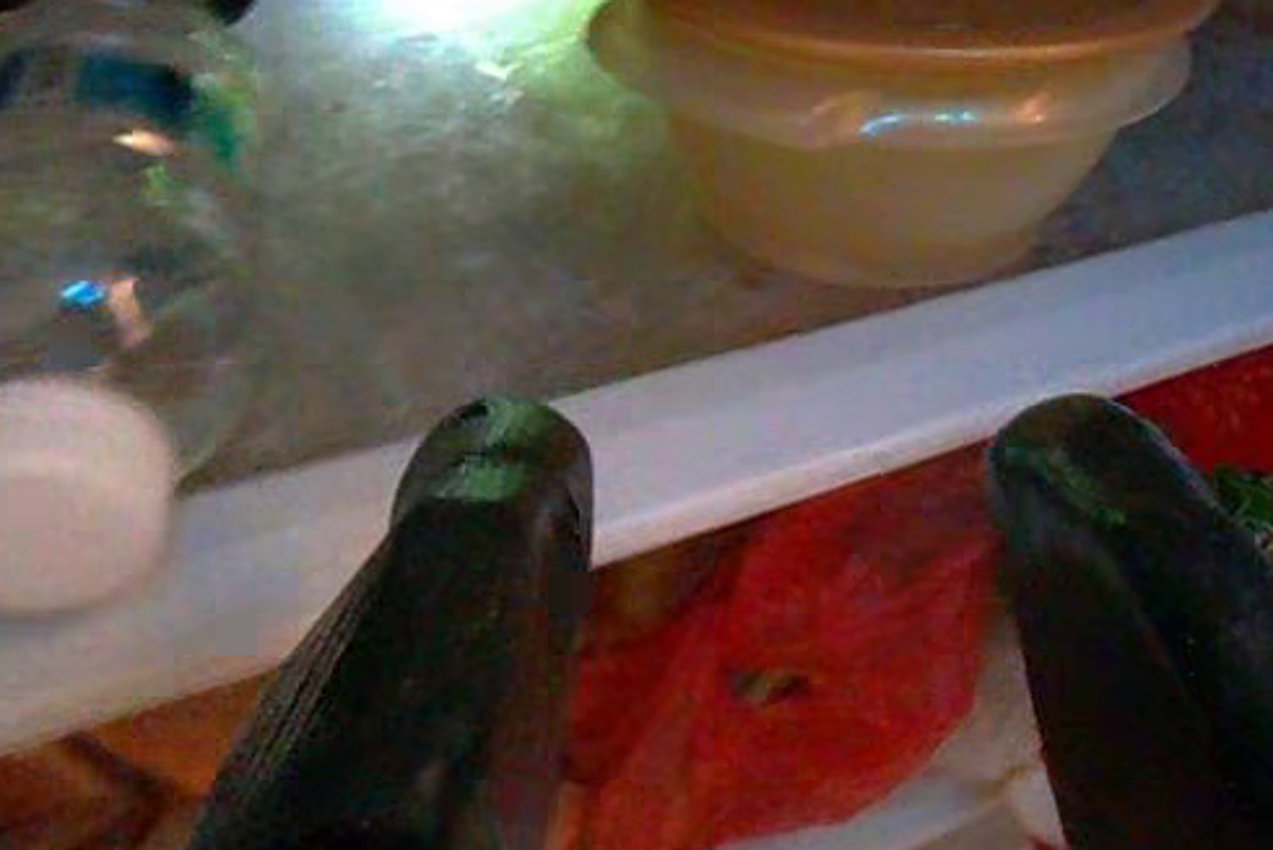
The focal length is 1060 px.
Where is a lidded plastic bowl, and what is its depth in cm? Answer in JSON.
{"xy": [884, 58], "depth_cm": 19.6}
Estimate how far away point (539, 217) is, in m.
0.244
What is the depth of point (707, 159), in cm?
22.7
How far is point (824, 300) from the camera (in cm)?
23.2
